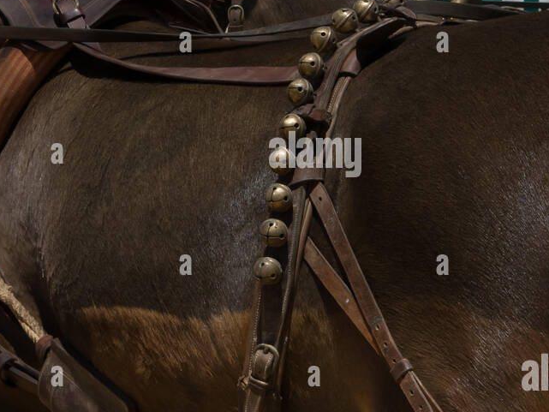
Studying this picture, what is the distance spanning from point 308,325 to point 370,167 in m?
0.31

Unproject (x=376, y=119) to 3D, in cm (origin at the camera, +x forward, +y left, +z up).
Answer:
(177, -18, 16)

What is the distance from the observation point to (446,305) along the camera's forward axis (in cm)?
165

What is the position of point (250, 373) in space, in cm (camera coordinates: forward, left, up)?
(182, 4, -31)

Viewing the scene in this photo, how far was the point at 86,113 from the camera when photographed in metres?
2.27

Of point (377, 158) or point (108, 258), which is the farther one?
point (108, 258)

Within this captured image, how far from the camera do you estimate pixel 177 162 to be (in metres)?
2.03

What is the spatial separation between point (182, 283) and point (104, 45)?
80 centimetres

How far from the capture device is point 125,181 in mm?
2092

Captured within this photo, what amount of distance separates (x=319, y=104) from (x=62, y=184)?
0.69m

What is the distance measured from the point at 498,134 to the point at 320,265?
1.26 ft

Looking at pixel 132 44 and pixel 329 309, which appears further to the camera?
pixel 132 44

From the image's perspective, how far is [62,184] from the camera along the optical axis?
2224mm

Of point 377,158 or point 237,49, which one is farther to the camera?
point 237,49

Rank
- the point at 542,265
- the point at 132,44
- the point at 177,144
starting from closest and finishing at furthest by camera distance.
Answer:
the point at 542,265
the point at 177,144
the point at 132,44

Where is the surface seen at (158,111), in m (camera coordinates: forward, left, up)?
(2.13, 0.25, 0.20)

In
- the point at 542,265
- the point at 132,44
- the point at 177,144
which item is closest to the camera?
the point at 542,265

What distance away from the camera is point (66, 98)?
2.36 metres

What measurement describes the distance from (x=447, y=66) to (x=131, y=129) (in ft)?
2.36

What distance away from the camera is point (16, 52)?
2414 millimetres

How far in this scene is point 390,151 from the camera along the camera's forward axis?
5.66ft

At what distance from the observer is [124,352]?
6.93ft

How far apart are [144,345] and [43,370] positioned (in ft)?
1.04
